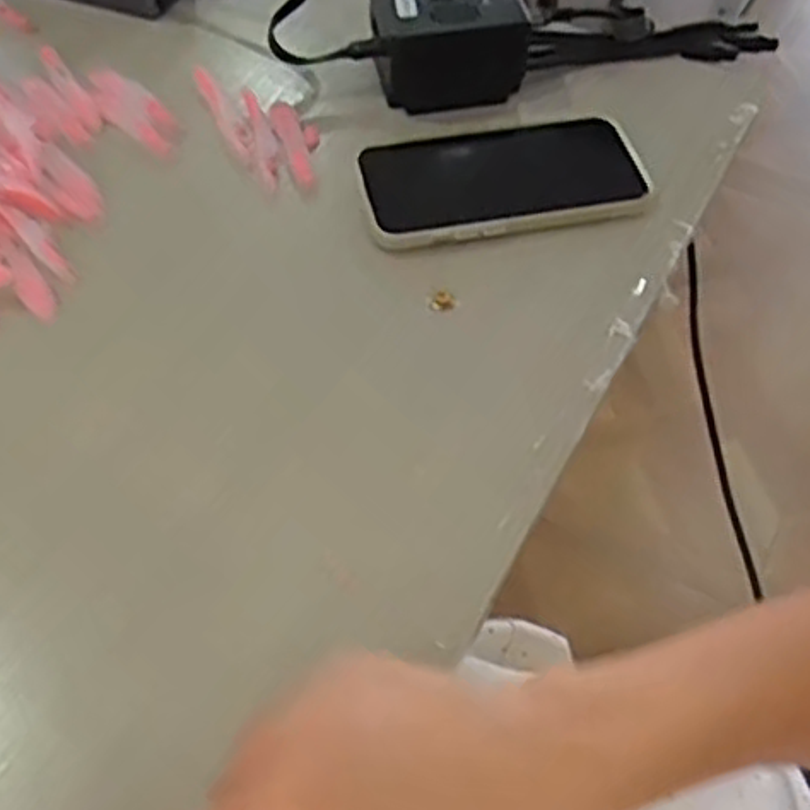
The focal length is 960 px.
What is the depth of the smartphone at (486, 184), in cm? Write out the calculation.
Opposite edges: (364, 201), (641, 164)
Actual span across the view ≈ 14.6 cm
Apparent span = sqrt((641 - 364)^2 + (201 - 164)^2) = 279 px
Depth = focal length * actual span / apparent span = 960 * 14.6 / 279 = 50.2 cm
